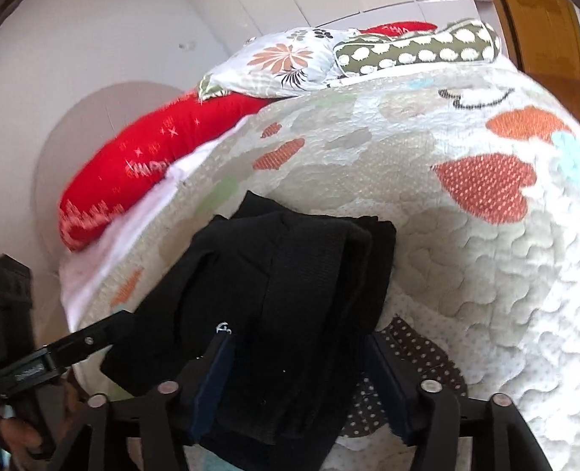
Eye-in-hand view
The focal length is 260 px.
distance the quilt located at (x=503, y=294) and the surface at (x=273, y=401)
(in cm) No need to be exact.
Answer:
14cm
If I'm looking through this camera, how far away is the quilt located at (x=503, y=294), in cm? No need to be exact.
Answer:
11cm
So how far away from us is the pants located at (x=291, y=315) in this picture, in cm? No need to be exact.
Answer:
13cm
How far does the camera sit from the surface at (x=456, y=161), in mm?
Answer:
198mm
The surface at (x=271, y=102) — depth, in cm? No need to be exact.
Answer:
75cm
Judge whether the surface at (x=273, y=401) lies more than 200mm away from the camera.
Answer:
no
